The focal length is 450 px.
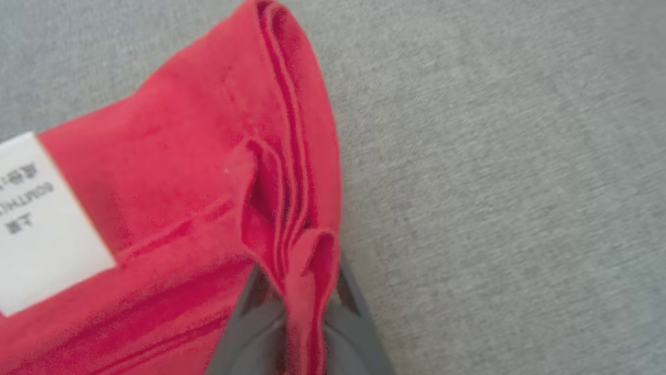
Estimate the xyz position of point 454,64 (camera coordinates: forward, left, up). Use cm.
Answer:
(15.3, -4.0, 4.0)

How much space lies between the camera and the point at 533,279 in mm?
122

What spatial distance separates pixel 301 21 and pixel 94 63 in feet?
0.251

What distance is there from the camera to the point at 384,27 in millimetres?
162

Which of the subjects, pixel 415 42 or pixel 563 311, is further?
pixel 415 42

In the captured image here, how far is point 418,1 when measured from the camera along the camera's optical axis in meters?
0.167

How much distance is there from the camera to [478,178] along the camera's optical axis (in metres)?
0.135

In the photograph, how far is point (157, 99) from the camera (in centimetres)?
14.3

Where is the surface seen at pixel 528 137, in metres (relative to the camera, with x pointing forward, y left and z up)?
(0.140, -0.059, 0.015)

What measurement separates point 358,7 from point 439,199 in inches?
3.10

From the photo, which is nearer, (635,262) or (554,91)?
(635,262)

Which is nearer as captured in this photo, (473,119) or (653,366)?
(653,366)

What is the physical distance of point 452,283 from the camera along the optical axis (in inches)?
4.82

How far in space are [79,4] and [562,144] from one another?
18.4cm

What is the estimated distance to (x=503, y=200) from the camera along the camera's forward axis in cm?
13.2

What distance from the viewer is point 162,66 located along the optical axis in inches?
5.79

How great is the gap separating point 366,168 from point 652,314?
0.284ft
